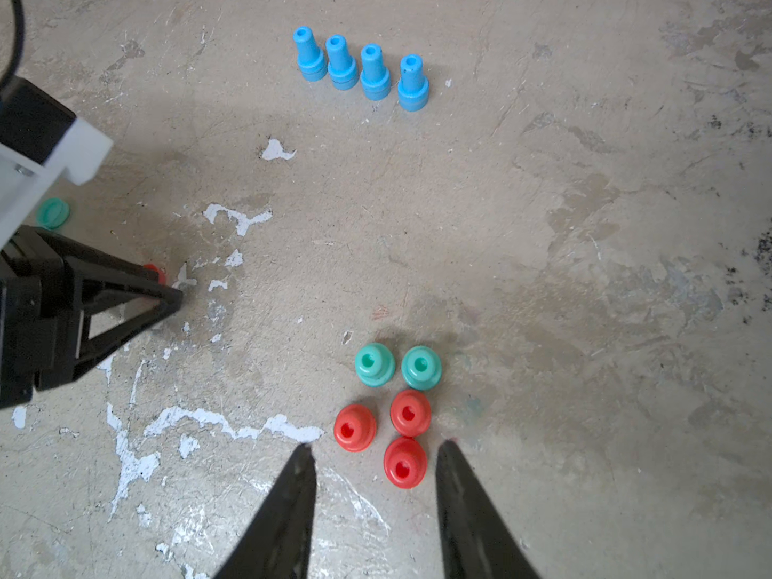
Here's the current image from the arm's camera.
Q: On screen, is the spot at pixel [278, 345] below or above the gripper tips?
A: In the picture, the spot at pixel [278, 345] is above the gripper tips.
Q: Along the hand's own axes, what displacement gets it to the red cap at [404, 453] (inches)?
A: The TCP reaches the red cap at [404, 453] after a tool-frame translation of 0.7 in right, 3.7 in down and 2.8 in forward.
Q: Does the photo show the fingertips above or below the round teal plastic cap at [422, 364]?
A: In the photo, the fingertips are below the round teal plastic cap at [422, 364].
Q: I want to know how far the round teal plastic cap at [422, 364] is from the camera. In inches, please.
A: The round teal plastic cap at [422, 364] sits about 8.6 in away.
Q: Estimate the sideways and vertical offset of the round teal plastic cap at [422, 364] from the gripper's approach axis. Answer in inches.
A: To line the gripper up with the round teal plastic cap at [422, 364] in its own frame, it should move 1.1 in right and 2.5 in down.
